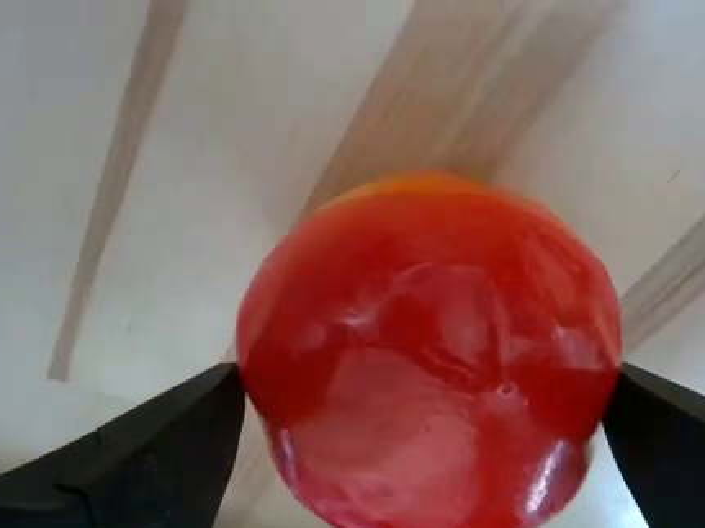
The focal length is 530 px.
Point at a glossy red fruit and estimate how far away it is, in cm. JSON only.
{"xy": [429, 327], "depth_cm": 8.2}
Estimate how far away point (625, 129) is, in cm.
12.0
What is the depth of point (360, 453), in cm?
9.3
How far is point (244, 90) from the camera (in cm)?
11.0
